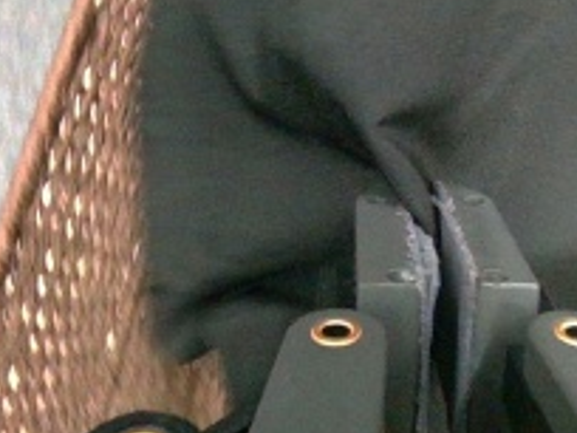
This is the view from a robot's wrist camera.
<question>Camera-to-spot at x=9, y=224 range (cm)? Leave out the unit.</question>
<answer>24.4</answer>
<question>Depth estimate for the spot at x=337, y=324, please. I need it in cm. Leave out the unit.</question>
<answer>7.4</answer>
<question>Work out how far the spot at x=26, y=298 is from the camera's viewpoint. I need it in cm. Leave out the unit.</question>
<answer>25.1</answer>
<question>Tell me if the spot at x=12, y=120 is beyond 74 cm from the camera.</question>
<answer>Yep</answer>
